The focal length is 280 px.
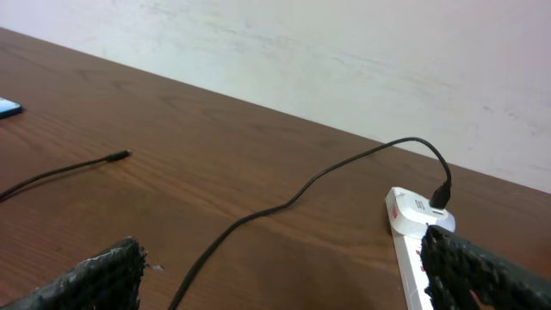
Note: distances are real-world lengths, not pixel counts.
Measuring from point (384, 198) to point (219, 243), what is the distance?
0.269 meters

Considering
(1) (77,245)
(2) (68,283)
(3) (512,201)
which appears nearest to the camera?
(2) (68,283)

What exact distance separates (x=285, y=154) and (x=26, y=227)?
0.343 m

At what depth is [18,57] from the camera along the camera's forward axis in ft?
1.894

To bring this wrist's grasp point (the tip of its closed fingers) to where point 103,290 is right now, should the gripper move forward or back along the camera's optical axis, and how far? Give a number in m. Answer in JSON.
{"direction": "back", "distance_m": 0.020}

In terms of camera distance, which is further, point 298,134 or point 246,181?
point 298,134

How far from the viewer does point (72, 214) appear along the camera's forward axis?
28.7cm

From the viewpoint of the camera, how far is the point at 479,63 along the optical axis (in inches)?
19.86

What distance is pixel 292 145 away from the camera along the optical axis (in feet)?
1.679

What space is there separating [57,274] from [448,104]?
0.646 meters

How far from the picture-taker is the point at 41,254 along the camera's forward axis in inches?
9.69

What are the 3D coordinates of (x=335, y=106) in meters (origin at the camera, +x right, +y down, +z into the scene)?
(0.134, -0.101, 0.599)

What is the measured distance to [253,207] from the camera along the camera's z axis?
0.355m

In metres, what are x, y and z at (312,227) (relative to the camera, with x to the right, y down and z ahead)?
(0.050, 0.093, 0.348)

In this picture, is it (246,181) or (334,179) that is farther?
(334,179)

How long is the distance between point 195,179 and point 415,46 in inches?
18.03

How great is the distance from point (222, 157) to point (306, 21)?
1.026 ft

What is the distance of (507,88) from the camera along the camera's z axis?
51.2 centimetres

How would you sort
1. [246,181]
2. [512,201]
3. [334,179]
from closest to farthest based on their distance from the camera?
[246,181], [334,179], [512,201]

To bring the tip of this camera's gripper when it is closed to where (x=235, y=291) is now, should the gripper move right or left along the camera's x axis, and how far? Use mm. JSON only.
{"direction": "left", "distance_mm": 34}

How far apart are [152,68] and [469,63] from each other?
66.0 centimetres

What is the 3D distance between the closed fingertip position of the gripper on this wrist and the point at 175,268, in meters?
0.206

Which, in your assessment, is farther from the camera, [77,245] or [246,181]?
[246,181]

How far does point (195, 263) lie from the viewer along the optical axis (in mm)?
268

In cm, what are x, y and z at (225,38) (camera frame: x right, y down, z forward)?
(-9.8, -24.1, 58.3)

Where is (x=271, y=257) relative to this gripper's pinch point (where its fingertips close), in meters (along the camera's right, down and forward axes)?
(-0.001, 0.076, 0.203)

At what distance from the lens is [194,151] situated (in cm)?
43.1
